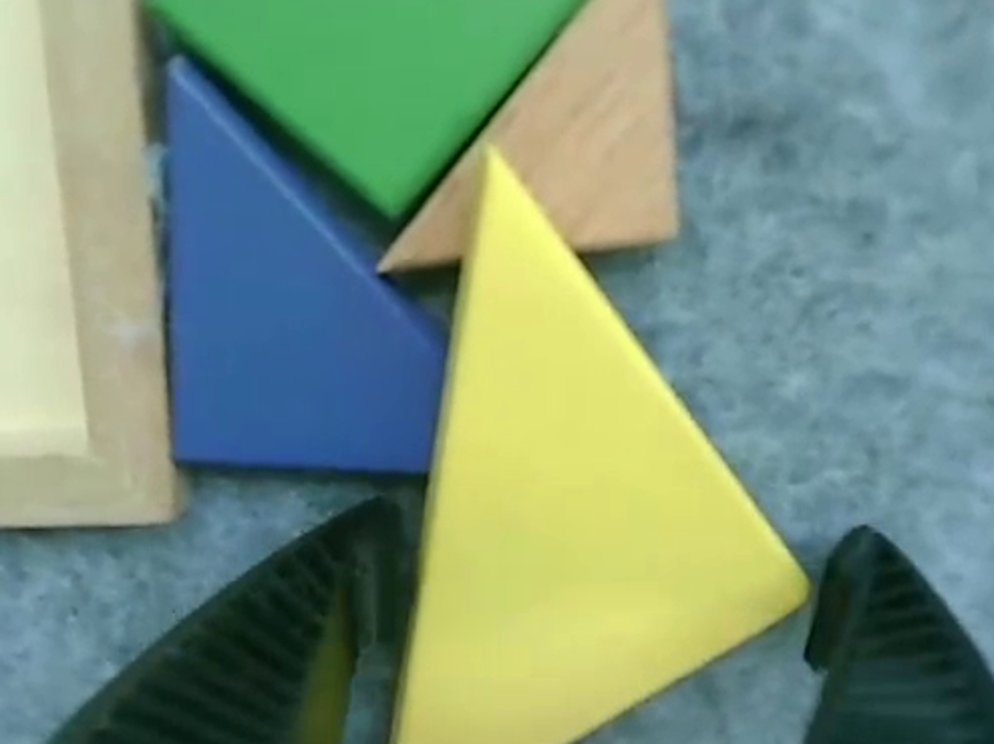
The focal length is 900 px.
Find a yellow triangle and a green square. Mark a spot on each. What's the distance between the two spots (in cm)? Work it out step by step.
Yellow triangle: at (564, 499), depth ≈ 10.6 cm
Green square: at (375, 15), depth ≈ 10.0 cm
Difference in the image plane ≈ 5.9 cm
Depth difference = 10.6 − 10.0 = 0.6 cm
Straight-line distance = √(difference in the image plane² + depth difference²) = √(5.9² + 0.6²) = 5.9 cm
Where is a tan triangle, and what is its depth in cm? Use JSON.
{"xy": [584, 137], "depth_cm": 10.2}
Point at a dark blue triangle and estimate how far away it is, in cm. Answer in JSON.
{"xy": [282, 336], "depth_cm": 11.1}
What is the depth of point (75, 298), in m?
0.114
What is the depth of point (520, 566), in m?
0.109
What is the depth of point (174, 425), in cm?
11.5
